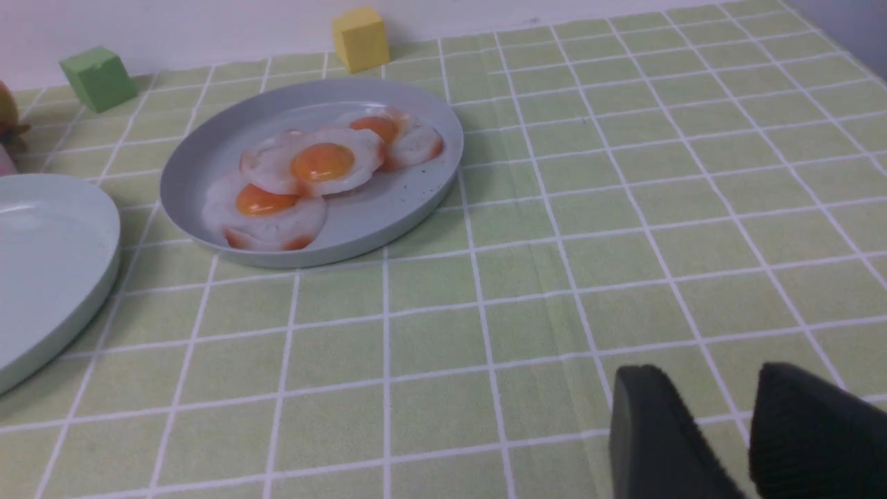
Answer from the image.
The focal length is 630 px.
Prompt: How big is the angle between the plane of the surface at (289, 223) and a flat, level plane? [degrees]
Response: 3

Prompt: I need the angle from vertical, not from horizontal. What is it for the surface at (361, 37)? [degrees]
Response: 1

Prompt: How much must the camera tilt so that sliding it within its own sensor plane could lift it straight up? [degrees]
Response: 42

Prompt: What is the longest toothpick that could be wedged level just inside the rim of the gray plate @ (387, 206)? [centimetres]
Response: 17.9

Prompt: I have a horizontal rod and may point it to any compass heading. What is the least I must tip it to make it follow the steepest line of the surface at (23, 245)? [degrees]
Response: 2

